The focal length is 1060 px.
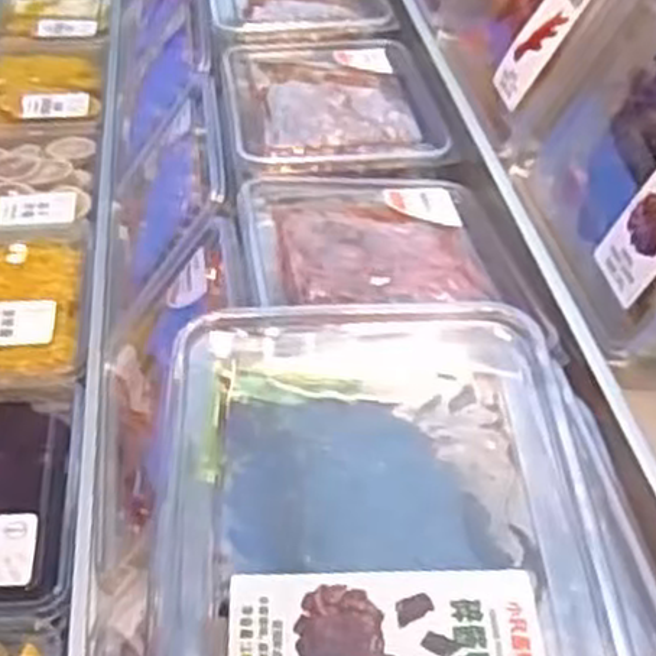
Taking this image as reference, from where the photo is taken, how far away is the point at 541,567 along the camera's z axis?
1.235 ft

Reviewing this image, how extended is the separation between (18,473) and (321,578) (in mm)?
390

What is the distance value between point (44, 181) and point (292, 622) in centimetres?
76.4

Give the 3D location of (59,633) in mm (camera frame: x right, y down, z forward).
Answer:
(-150, 172, 586)

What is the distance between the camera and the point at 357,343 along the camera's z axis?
0.465 metres

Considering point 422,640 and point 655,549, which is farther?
point 655,549

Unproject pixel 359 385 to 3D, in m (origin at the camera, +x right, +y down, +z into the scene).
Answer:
(0.013, 0.024, 0.451)

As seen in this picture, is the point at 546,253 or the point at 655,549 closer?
the point at 655,549

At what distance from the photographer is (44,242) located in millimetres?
921

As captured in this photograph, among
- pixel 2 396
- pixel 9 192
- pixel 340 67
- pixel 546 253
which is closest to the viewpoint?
pixel 546 253

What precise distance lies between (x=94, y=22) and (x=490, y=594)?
112.0 cm

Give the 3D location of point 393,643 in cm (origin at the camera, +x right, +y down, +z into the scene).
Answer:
(2.1, 10.1, 34.2)

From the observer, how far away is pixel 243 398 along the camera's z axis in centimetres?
43.7

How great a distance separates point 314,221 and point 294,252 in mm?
37

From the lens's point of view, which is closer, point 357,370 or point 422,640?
point 422,640

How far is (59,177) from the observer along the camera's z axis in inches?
40.57

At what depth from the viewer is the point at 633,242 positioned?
1.804 ft

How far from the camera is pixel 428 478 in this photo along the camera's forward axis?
16.14 inches

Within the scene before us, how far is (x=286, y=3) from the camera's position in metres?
0.926

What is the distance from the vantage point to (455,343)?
18.17 inches

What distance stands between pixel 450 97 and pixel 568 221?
0.616 ft

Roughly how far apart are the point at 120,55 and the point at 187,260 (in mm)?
533

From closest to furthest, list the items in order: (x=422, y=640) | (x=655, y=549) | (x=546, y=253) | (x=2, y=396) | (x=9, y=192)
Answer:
(x=422, y=640)
(x=655, y=549)
(x=546, y=253)
(x=2, y=396)
(x=9, y=192)
